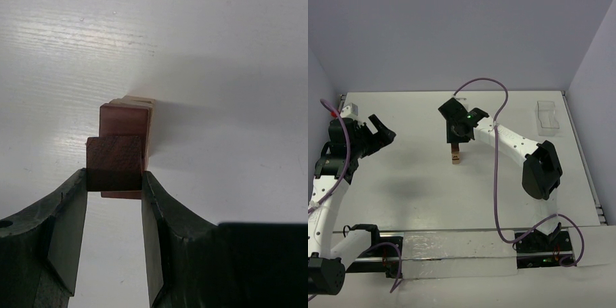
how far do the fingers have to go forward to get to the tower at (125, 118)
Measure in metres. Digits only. 0.034
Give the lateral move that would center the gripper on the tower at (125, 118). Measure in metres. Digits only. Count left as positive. -0.006
